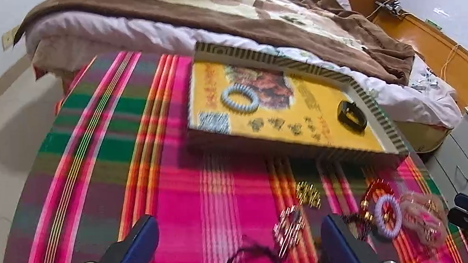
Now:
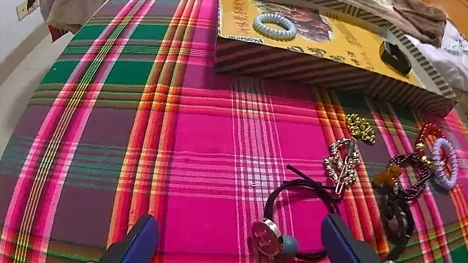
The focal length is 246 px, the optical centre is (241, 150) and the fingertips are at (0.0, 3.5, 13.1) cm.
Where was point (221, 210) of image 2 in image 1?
out of view
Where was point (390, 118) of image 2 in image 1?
[339, 180]
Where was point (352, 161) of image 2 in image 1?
[297, 226]
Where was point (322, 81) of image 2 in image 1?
[277, 153]
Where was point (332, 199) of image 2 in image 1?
[278, 259]
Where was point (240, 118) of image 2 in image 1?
[207, 195]
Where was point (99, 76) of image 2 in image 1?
[91, 153]
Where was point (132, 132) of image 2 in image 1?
[122, 210]
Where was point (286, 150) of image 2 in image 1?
[243, 221]
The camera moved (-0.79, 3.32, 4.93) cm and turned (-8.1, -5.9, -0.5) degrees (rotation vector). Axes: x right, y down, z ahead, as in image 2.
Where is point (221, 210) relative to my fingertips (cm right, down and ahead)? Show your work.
Match in image 1: out of view, so can't triangulate
Estimated depth ≈ 13.3 cm
Right of the camera ≈ -1.1 cm
Down from the camera ≈ 3.4 cm
From the fingertips = (right, down, depth) − fingertips = (-1.1, 3.4, 13.3) − (0.0, 3.5, 13.1) = (-1.1, -0.1, 0.2) cm
Is that point where the fingertips would close? yes
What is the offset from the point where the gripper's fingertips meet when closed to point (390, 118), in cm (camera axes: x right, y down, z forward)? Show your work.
Match in image 1: (339, 180)
Lens distortion: too large to triangulate
Estimated depth ≈ 22.1 cm
Right of the camera ≈ 15.6 cm
Down from the camera ≈ -3.3 cm
From the fingertips = (right, down, depth) − fingertips = (15.6, -3.3, 22.1) − (0.0, 3.5, 13.1) = (15.6, -6.8, 9.0) cm
Is that point where the fingertips would close? no
